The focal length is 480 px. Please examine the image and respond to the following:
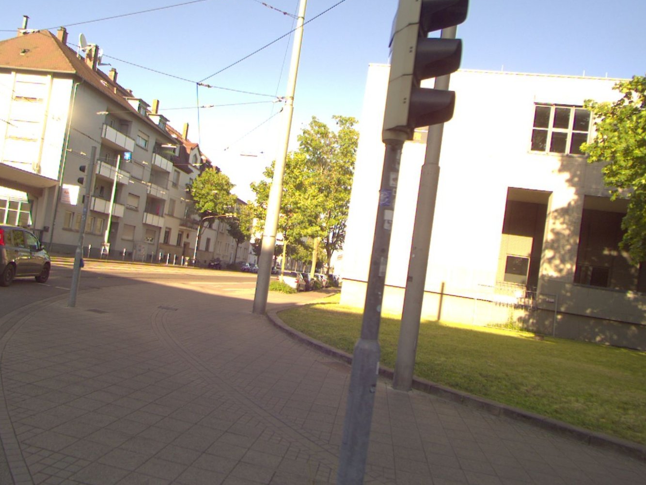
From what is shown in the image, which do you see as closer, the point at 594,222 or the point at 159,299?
the point at 159,299

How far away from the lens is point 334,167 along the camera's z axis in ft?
154

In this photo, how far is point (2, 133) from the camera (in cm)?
3313

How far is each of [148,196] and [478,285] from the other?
3608cm

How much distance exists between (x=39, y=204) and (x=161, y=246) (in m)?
18.4

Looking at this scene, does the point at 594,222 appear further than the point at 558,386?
Yes

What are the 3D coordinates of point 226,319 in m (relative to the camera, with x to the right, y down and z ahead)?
(-2.55, 1.96, 12.38)

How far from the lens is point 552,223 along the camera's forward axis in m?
23.0

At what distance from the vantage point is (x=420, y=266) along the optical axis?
23.4ft

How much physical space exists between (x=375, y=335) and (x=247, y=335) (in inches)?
144

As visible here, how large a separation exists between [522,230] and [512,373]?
19369 millimetres

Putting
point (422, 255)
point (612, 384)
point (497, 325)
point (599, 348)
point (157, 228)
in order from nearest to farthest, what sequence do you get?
point (422, 255) < point (612, 384) < point (599, 348) < point (497, 325) < point (157, 228)

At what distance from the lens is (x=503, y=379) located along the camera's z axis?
872cm

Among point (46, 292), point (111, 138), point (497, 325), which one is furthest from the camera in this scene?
point (111, 138)

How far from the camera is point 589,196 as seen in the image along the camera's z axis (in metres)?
23.0

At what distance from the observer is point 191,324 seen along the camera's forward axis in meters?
10.5

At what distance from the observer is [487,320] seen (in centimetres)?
2302

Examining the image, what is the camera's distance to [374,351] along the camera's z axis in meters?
9.60

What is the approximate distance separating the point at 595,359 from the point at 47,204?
33.4 metres

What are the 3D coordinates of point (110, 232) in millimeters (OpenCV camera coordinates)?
(-19100, -880, 41433)

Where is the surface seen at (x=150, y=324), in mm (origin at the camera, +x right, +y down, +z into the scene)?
(-3562, 1629, 9568)

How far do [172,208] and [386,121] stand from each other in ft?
173

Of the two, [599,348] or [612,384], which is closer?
[612,384]
